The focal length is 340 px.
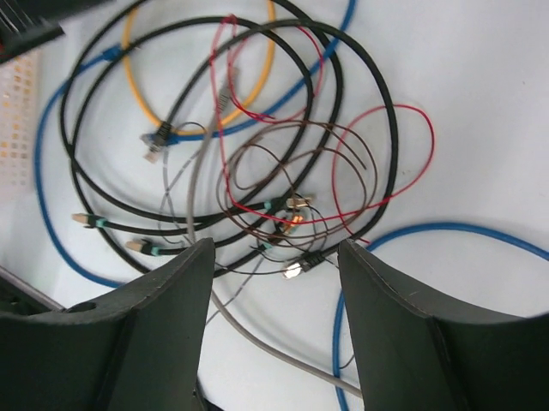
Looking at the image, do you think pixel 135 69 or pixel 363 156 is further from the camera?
pixel 135 69

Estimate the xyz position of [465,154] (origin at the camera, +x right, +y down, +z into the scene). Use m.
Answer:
(0.146, -0.042, 0.260)

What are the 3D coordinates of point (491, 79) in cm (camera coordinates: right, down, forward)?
(16.2, -9.8, 25.2)

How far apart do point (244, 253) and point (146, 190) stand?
0.129 meters

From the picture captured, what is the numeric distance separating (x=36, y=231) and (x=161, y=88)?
24.5 cm

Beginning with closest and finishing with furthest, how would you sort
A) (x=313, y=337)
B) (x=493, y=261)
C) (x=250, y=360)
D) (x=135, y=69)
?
(x=493, y=261)
(x=313, y=337)
(x=250, y=360)
(x=135, y=69)

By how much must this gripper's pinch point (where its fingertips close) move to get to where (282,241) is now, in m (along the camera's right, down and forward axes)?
(0.005, 0.014, 0.157)

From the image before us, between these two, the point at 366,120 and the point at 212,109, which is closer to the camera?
the point at 366,120

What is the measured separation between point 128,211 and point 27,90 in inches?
7.30

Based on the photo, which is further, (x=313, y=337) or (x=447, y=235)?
(x=313, y=337)

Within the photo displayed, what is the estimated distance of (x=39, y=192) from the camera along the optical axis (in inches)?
15.82

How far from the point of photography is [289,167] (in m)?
0.303

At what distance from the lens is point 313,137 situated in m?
0.296

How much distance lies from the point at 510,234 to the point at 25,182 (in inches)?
19.62

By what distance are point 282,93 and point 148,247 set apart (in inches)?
8.04

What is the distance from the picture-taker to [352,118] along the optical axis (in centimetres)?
28.5

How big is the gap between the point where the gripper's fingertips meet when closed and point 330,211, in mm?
153

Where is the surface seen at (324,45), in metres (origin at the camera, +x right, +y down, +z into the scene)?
(0.039, -0.138, 0.284)

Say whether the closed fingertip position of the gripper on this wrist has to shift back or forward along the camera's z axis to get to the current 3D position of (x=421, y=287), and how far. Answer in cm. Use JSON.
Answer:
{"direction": "back", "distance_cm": 5.9}

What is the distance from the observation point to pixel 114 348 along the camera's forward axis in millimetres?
59

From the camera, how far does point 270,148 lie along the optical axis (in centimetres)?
30.9

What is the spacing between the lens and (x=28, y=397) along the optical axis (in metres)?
0.044

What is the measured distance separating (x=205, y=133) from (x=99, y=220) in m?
0.152

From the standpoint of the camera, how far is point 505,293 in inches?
10.04

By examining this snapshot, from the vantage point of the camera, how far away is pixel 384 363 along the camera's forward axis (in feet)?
0.276

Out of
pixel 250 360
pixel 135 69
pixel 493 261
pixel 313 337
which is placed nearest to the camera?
pixel 493 261

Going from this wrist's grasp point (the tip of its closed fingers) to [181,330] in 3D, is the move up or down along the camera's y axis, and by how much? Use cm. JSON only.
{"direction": "down", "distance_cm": 1.9}
